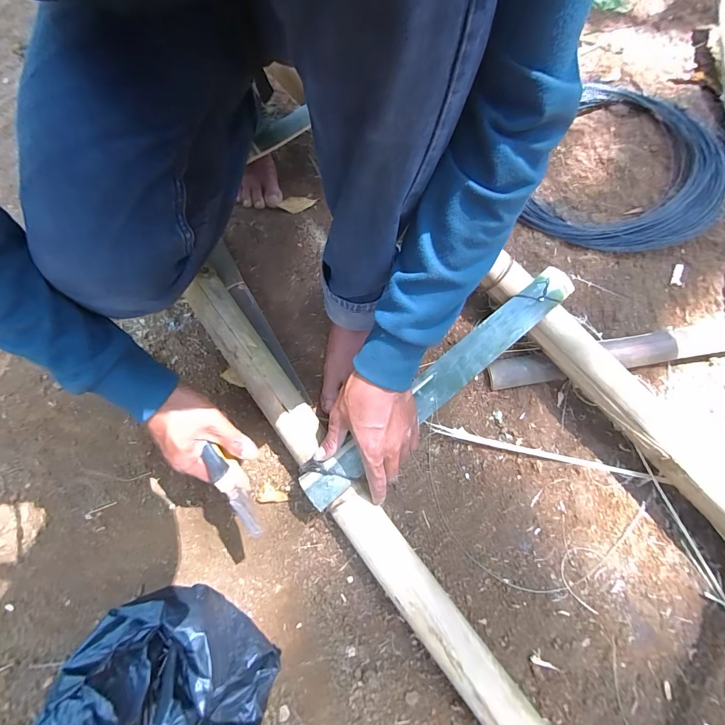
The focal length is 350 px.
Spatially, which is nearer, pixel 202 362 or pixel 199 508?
pixel 199 508

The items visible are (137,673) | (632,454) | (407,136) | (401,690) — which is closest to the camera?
(407,136)

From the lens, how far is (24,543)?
0.413 meters

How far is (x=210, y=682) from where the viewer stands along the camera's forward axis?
290 mm

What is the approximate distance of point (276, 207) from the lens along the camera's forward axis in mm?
589

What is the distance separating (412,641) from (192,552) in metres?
0.273

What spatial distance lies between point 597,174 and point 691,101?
0.248m

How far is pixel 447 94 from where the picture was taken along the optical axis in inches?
8.13

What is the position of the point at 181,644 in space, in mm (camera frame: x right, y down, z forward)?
(-154, 241, 301)

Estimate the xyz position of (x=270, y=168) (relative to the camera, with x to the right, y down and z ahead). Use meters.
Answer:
(-0.154, -0.324, 0.589)

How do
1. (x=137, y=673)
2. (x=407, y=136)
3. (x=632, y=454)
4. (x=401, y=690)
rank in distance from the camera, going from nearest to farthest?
1. (x=407, y=136)
2. (x=137, y=673)
3. (x=401, y=690)
4. (x=632, y=454)

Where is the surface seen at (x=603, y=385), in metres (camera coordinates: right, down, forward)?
(0.288, 0.027, 0.421)

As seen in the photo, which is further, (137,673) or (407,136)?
(137,673)

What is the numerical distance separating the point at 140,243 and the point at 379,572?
0.389m

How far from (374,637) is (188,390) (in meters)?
0.340

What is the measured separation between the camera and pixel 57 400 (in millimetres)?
492

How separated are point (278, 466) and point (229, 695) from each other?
0.217 meters

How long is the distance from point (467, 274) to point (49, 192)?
0.335 meters

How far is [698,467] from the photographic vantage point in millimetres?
410

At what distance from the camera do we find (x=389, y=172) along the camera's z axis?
23.9 cm

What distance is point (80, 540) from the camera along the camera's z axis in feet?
1.364

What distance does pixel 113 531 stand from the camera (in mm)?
422

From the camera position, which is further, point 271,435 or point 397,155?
point 271,435
